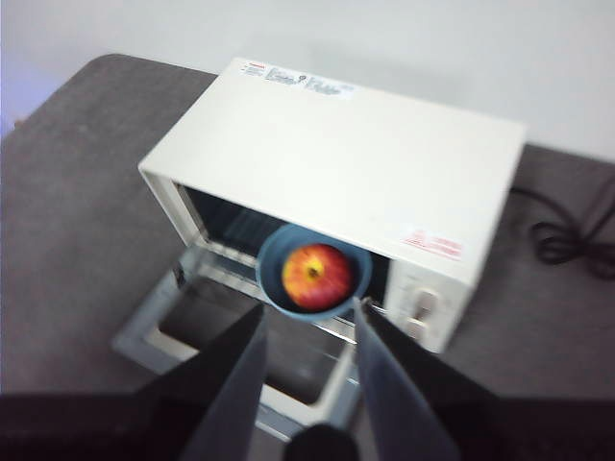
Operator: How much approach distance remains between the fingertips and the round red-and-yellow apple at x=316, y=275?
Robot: About 11 in along the axis.
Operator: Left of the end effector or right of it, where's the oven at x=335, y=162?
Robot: Going by the photo, right.
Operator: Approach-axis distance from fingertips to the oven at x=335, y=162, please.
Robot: That'd be 13 in.
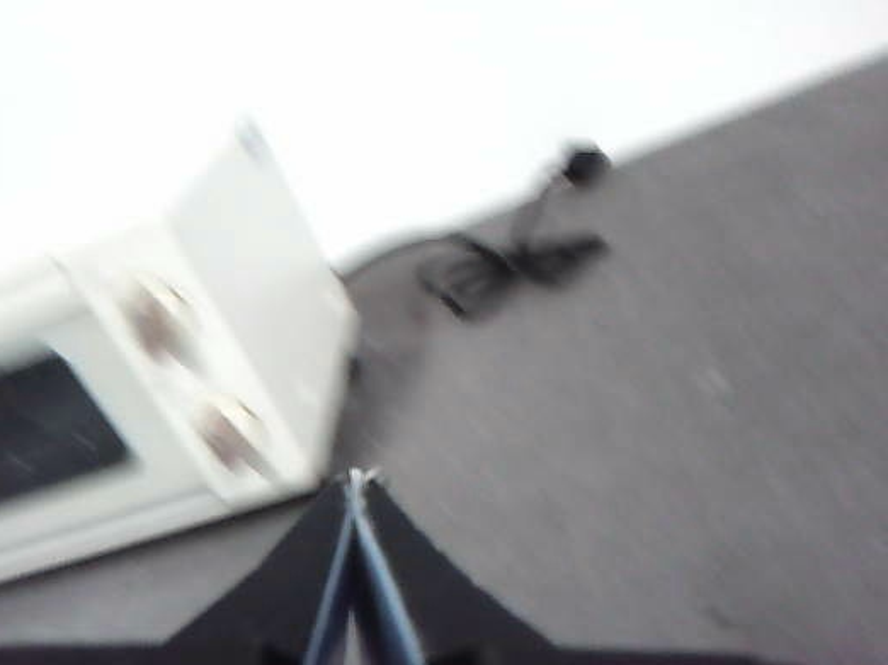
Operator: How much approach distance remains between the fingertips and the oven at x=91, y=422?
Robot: About 11 in along the axis.
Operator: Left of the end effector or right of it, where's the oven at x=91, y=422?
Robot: Going by the photo, left.
